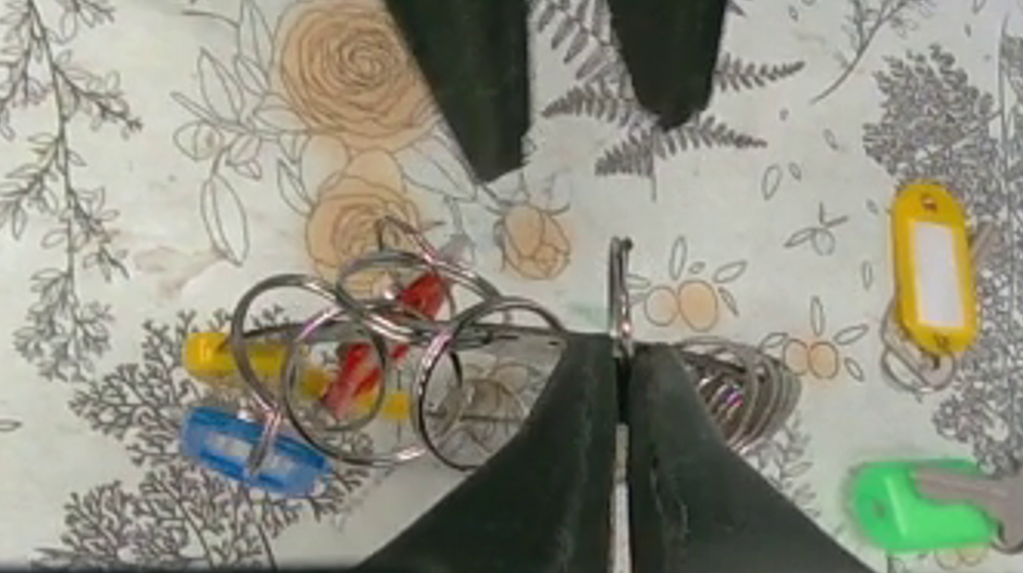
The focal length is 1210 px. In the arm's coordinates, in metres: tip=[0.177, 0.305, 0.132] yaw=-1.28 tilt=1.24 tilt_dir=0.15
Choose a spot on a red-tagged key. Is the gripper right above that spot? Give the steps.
Red-tagged key: at (423, 294)
Spot straight below the gripper: (421, 492)
Offset right in the picture ≈ -0.004 m
Offset up in the picture ≈ 0.041 m
Picture right, in the arm's axes = (cos(yaw), sin(yaw)) = (cos(-1.28), sin(-1.28)) = (0.287, -0.958)
Picture up, in the arm's axes = (-sin(yaw), cos(yaw)) = (0.958, 0.287)
Move = offset right * picture right + offset up * picture up = -0.004 * (0.287, -0.958) + 0.041 * (0.958, 0.287) = (0.038, 0.016) m
Target = tip + move = (0.177, 0.305) + (0.038, 0.016) = (0.215, 0.321) m
Length of the move = sqrt(0.038^2 + 0.016^2) = 0.041 m
Lined up (within 0.02 m)? 0.041 >= 0.02, so no
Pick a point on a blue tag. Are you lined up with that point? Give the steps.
Blue tag: at (220, 438)
Spot straight below the gripper: (421, 492)
Offset right in the picture ≈ -0.042 m
Offset up in the picture ≈ 0.008 m
Picture right, in the arm's axes = (cos(yaw), sin(yaw)) = (cos(-1.28), sin(-1.28)) = (0.287, -0.958)
Picture up, in the arm's axes = (-sin(yaw), cos(yaw)) = (0.958, 0.287)
Move = offset right * picture right + offset up * picture up = -0.042 * (0.287, -0.958) + 0.008 * (0.958, 0.287) = (-0.004, 0.043) m
Target = tip + move = (0.177, 0.305) + (-0.004, 0.043) = (0.173, 0.348) m
Length of the move = sqrt((-0.004)^2 + 0.043^2) = 0.043 m
Lined up (within 0.02 m)? 0.043 >= 0.02, so no
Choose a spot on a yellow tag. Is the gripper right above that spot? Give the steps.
Yellow tag: at (932, 226)
Spot straight below the gripper: (421, 492)
Offset right in the picture ≈ 0.133 m
Offset up in the picture ≈ 0.076 m
Picture right, in the arm's axes = (cos(yaw), sin(yaw)) = (cos(-1.28), sin(-1.28)) = (0.287, -0.958)
Picture up, in the arm's axes = (-sin(yaw), cos(yaw)) = (0.958, 0.287)
Move = offset right * picture right + offset up * picture up = 0.133 * (0.287, -0.958) + 0.076 * (0.958, 0.287) = (0.111, -0.106) m
Target = tip + move = (0.177, 0.305) + (0.111, -0.106) = (0.288, 0.199) m
Length of the move = sqrt(0.111^2 + (-0.106)^2) = 0.153 m
Lined up (within 0.02 m)? 0.153 >= 0.02, so no
